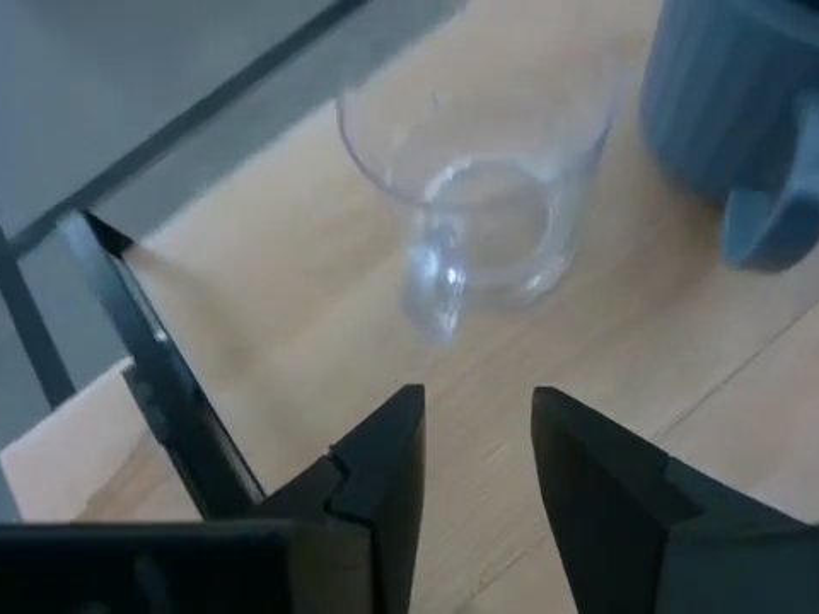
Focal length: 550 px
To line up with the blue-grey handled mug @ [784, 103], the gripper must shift right.
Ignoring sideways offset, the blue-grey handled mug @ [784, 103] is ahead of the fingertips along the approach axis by 5.4 centimetres.
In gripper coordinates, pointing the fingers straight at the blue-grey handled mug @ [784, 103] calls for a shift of 8.1 centimetres right and 5.8 centimetres up.
